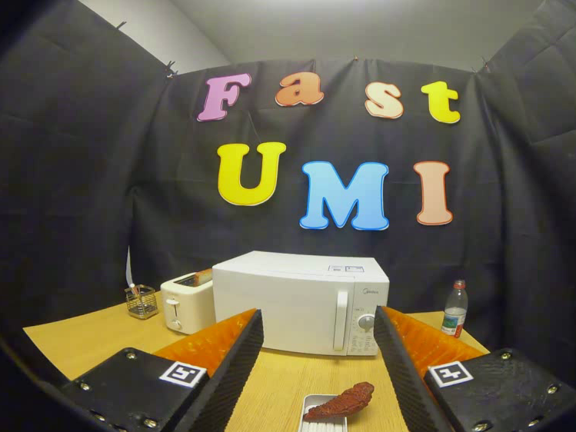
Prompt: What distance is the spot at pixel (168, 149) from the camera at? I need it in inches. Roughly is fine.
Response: About 43 inches.

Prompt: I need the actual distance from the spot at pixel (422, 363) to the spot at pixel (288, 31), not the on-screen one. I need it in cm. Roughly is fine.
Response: Straight line: 267 centimeters.

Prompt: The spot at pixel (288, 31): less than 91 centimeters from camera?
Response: Nope

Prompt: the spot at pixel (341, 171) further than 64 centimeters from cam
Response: Yep

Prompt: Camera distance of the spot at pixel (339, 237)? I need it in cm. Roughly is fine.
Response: Around 94 centimeters.

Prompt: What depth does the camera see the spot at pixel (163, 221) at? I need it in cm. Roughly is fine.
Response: 106 centimeters.

